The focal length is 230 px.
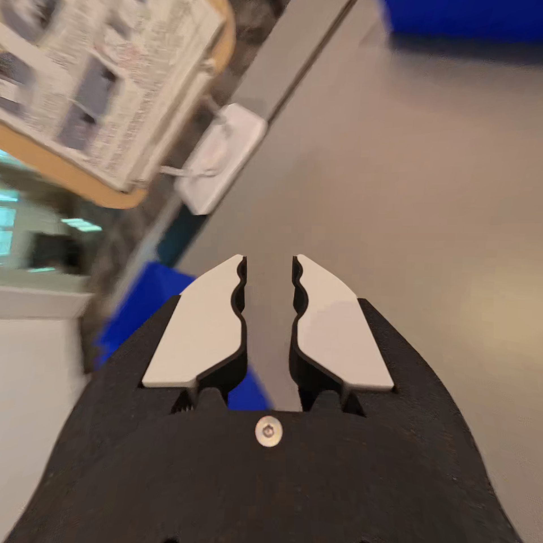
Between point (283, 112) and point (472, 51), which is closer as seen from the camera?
point (472, 51)

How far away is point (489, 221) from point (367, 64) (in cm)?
28.5

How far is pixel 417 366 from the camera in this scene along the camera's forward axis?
2.68 inches

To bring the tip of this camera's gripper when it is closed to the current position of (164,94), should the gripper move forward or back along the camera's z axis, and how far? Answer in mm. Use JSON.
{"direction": "forward", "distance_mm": 177}

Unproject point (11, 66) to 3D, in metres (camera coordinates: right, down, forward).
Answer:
(-0.311, -0.245, 0.273)

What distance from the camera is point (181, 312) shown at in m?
0.086

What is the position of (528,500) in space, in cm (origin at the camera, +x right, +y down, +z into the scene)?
(19.7, 17.6, 17.5)

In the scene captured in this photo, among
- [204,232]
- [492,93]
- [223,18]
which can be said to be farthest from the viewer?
[204,232]

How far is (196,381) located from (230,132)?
540 mm

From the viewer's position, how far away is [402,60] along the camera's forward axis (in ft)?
0.993

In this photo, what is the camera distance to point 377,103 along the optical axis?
0.311 m

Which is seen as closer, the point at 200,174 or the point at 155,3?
the point at 155,3

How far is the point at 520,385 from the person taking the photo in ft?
0.619

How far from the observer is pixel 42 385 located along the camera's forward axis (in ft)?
7.265

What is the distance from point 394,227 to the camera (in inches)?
10.56

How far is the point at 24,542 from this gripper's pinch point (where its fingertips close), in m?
0.125

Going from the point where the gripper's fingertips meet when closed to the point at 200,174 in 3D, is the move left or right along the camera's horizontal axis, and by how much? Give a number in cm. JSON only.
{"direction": "left", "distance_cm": 16.0}

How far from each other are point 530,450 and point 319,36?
603 mm

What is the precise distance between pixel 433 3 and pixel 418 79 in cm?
6.6

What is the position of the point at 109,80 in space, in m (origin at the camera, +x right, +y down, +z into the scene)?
(-0.214, -0.252, 0.301)

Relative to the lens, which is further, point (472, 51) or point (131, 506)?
point (472, 51)

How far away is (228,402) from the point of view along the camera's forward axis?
256 mm

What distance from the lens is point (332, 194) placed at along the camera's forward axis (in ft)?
1.064

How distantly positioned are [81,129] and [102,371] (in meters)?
0.408

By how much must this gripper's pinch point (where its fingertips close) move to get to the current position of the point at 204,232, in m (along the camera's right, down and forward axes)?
(-0.142, -0.074, 0.338)

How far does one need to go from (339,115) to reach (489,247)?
267 mm

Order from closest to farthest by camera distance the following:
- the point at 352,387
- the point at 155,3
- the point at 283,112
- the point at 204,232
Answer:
the point at 352,387 < the point at 155,3 < the point at 283,112 < the point at 204,232
